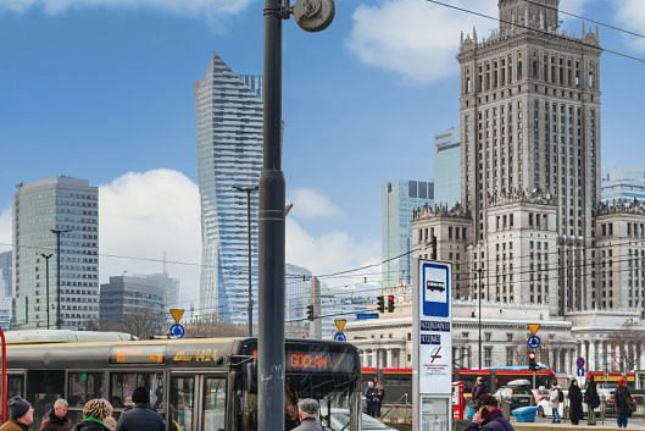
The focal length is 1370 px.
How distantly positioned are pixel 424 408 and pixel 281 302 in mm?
3354

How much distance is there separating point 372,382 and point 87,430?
122ft

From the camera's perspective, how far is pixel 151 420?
52.9ft

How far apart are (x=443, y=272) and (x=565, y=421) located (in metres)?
41.0

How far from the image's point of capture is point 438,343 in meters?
13.5

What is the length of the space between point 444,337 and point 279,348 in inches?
120

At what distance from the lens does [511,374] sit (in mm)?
63431

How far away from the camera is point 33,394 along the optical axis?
74.9 feet

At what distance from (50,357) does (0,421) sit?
246 inches

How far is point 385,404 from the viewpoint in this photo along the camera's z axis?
51876 mm

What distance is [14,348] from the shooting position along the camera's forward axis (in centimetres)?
2363

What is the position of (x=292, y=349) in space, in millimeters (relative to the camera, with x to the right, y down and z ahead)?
(-444, 1962, 20015)

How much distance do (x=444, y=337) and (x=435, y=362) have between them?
0.30m

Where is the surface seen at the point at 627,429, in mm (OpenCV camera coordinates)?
(8327, 5830, 37196)

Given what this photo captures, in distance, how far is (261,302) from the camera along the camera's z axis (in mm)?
16605

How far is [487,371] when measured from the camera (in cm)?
6321

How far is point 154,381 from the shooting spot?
2026cm

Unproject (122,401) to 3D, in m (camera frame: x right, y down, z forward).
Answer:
(-3.00, 2.78, 20.61)
